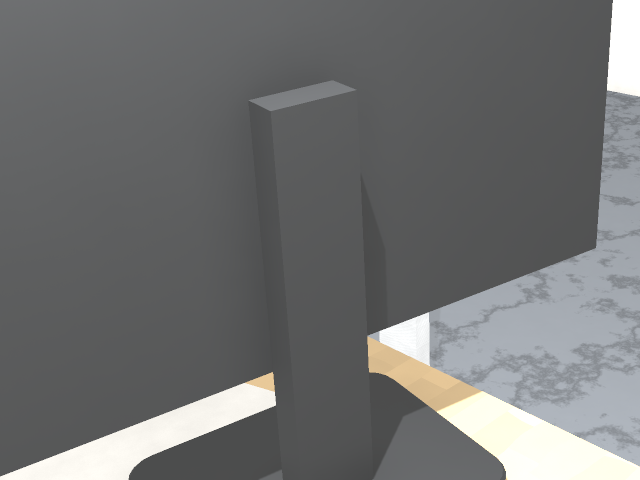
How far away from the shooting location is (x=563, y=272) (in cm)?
275.5

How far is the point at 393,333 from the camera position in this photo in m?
2.067

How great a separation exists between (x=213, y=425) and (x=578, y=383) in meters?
1.666

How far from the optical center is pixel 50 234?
0.520 meters

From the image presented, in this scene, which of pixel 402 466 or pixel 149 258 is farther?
pixel 402 466

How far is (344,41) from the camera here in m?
0.576

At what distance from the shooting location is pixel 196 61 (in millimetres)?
530

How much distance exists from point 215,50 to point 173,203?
86 millimetres

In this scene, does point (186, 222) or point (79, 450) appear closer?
point (186, 222)

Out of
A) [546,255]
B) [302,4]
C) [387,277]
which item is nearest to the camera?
[302,4]

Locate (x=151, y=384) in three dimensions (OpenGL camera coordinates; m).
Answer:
(-0.098, -0.084, -0.585)

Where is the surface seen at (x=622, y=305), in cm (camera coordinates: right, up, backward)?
(77.2, -16.7, -257.6)

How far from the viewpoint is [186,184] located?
1.812 feet

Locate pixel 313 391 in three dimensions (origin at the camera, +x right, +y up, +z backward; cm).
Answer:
(-0.4, -9.3, -61.9)

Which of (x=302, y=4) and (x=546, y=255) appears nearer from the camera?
(x=302, y=4)

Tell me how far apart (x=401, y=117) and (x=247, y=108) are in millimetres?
108

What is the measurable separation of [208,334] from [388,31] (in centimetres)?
20.7

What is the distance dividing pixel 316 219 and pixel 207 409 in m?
0.261

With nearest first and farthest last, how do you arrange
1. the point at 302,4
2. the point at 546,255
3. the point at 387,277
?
the point at 302,4 < the point at 387,277 < the point at 546,255

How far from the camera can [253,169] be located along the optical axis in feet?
1.878

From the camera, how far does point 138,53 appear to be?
1.678ft

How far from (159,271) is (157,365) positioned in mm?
59

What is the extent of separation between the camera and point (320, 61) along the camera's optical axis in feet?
1.875
